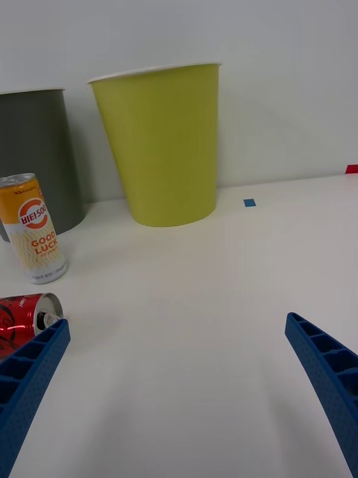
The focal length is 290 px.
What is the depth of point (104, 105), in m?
0.42
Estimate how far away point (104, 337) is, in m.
0.28
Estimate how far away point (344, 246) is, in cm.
36.7
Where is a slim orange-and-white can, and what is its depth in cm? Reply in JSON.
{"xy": [24, 213], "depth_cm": 33.6}
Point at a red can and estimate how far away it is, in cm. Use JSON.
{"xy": [19, 321], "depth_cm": 24.9}
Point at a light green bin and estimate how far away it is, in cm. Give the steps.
Position in the image: (163, 140)
Edge pixels: (153, 69), (177, 225)
Span in pixels = sqrt((177 - 153)^2 + (225 - 69)^2) = 158 px
True span ≈ 22.7 cm
Depth = focal length * true span / span in pixels = 290 * 22.7 / 158 = 41.7 cm
